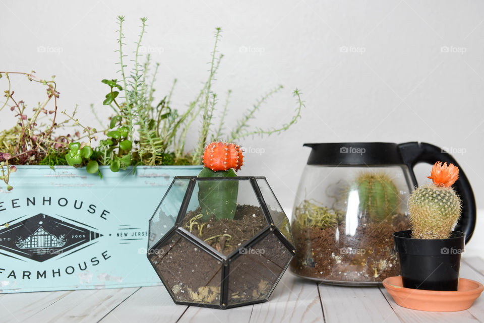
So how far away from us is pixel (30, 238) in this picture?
Close to 62.2cm.
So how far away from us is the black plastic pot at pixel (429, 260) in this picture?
Close to 55.8cm.
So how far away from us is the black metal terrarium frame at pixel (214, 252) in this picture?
Close to 55.3cm.
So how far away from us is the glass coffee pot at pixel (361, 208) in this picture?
Close to 62.6cm.
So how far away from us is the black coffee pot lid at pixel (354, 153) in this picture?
Close to 63.2cm.
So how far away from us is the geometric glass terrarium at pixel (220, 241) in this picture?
Close to 55.7cm.
